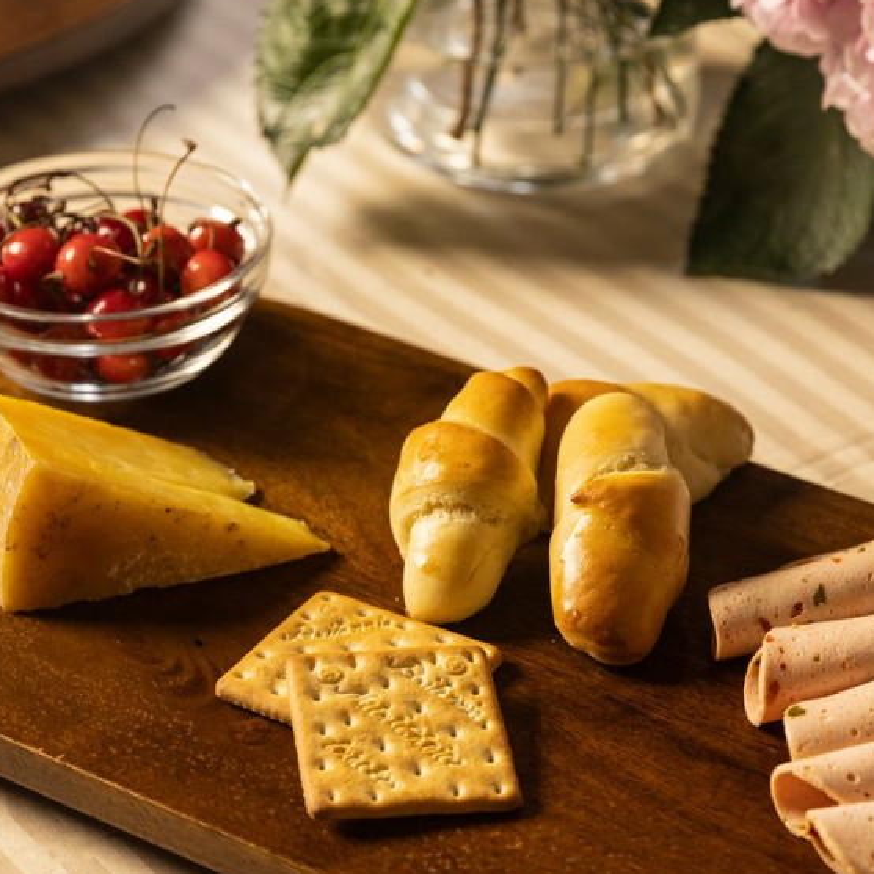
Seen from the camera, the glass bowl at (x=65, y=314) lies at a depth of 0.795 metres.
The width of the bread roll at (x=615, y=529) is 0.035 metres.
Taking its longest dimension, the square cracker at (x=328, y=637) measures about 0.071 metres.
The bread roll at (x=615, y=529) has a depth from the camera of 0.720 metres.
